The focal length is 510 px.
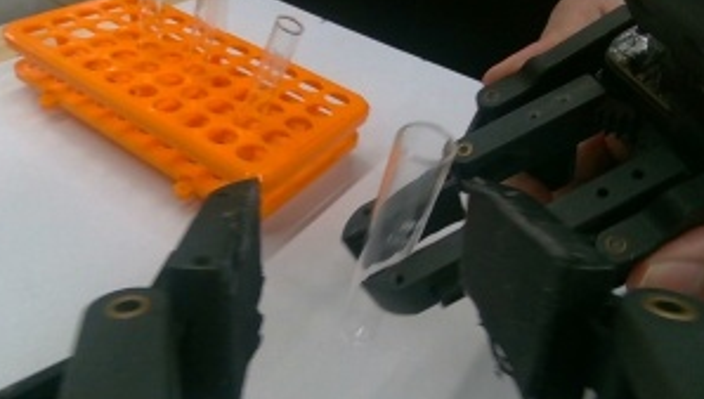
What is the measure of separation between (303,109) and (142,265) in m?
0.140

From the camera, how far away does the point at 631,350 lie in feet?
0.220

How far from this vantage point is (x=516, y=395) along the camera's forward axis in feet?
0.850

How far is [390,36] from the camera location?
3.871 feet

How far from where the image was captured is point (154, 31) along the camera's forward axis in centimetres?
38.1

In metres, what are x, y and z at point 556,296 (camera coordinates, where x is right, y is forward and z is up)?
(0.029, 0.076, -0.014)

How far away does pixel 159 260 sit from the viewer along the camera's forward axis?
0.916 ft

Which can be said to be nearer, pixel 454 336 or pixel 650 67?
pixel 650 67

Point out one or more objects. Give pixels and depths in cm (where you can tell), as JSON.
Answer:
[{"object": "orange rack", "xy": [190, 95], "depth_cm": 33.0}, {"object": "clear tube", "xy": [402, 206]}]

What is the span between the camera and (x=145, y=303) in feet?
0.229

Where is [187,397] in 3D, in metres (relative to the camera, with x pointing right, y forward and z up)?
(-0.026, 0.078, -0.031)

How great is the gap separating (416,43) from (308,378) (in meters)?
1.014

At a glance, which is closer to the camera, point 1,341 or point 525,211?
point 525,211

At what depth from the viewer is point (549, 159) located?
0.181 metres

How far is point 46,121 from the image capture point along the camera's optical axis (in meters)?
0.351

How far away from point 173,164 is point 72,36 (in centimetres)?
13.4

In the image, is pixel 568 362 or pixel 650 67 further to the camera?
pixel 650 67

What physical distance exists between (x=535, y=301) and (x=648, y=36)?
11.0cm
